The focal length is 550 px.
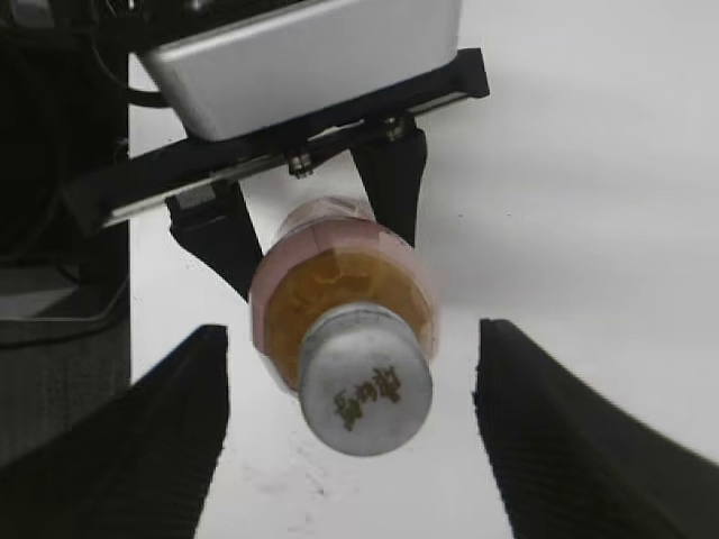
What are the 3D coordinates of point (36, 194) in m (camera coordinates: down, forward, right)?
(-0.042, 0.429, -0.251)

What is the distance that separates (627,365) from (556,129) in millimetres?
159

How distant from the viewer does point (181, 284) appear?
0.327 metres

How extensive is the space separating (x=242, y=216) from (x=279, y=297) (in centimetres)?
6.5

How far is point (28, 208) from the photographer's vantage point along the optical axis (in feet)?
1.397

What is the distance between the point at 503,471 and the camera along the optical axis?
0.105 m

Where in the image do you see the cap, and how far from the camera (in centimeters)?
[365,393], 11.5 centimeters

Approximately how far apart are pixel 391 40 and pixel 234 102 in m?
0.037

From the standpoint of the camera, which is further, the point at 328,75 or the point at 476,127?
the point at 476,127

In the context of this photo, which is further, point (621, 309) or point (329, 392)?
point (621, 309)

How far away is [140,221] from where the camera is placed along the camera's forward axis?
1.051ft

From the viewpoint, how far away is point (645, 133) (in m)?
0.342

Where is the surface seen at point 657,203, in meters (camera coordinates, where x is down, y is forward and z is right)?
(-0.028, 0.348, 0.185)

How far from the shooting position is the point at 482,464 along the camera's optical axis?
35.9 centimetres

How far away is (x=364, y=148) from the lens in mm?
206

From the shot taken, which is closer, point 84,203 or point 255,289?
point 255,289

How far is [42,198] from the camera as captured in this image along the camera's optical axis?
43.1 cm

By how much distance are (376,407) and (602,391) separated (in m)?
0.295
